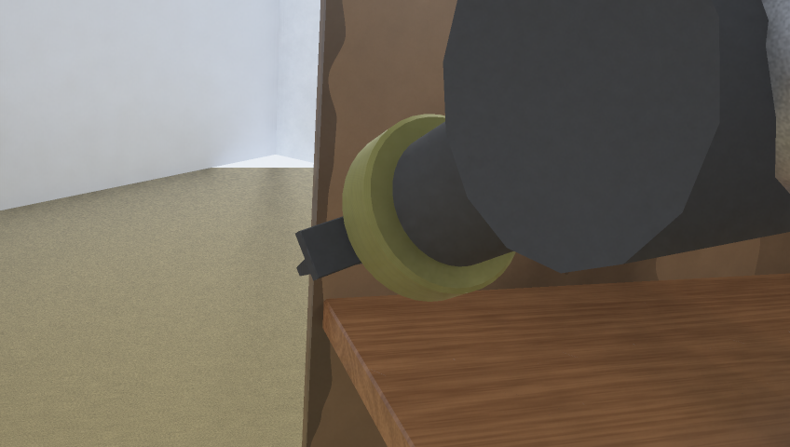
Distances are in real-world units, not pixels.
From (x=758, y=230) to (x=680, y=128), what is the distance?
6.1 cm

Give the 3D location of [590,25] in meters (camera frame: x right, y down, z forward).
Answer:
(0.049, -0.050, 0.204)

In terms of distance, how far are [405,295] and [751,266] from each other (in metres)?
0.632

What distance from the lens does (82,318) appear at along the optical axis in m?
2.531

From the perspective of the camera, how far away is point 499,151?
0.778ft

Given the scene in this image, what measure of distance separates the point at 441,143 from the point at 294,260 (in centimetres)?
289.6

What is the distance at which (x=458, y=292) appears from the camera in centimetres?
35.1

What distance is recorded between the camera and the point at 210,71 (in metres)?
4.369

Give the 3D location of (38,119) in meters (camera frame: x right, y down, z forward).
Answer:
(-1.574, -0.459, 3.576)

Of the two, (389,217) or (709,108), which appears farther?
(389,217)

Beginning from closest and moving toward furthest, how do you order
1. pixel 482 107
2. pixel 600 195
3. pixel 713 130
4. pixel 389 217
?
pixel 713 130
pixel 600 195
pixel 482 107
pixel 389 217

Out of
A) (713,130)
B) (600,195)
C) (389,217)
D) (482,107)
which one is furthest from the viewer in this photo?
(389,217)

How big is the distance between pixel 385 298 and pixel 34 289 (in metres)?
2.327

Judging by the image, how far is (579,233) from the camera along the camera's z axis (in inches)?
8.42

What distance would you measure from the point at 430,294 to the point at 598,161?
0.159 m

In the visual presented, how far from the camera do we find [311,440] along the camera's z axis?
0.764 meters

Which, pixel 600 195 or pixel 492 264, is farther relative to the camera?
pixel 492 264

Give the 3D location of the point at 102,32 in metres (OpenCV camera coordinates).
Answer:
(-1.354, -0.888, 3.755)

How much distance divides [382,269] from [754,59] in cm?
19.6

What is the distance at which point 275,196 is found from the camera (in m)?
4.040

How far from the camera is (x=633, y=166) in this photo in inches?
7.75

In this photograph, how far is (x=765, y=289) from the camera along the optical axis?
0.832 metres
